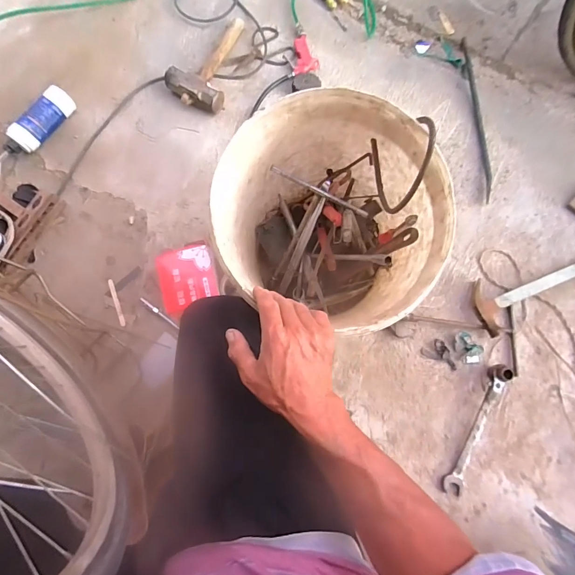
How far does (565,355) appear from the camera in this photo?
2.701ft

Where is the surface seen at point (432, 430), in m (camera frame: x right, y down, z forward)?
(0.300, 0.296, 0.751)

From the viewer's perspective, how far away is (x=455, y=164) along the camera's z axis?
0.92m

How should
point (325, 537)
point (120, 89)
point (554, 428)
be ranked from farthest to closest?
point (120, 89), point (554, 428), point (325, 537)

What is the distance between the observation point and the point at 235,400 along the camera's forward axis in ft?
1.68

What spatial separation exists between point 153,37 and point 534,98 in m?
1.09

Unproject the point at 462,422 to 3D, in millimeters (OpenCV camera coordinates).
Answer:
(366, 283, 758)

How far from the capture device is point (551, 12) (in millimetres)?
1103

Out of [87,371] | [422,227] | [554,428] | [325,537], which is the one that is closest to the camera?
[325,537]

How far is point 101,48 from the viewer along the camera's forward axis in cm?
93.6

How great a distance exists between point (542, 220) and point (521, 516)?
675 millimetres

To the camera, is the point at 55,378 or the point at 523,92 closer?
the point at 55,378

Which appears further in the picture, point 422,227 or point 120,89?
point 120,89

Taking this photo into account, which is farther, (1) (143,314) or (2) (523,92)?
(2) (523,92)

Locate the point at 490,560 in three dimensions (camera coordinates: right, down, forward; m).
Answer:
(0.182, 0.245, 0.325)

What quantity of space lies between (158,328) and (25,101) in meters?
0.65

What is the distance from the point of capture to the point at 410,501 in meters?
0.36

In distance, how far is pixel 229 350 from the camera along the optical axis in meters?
0.41

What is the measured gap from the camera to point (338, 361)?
77.5 cm

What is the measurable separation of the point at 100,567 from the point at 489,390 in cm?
73.9

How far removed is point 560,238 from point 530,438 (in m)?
0.49

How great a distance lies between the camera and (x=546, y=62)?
3.565ft

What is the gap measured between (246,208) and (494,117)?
0.82m
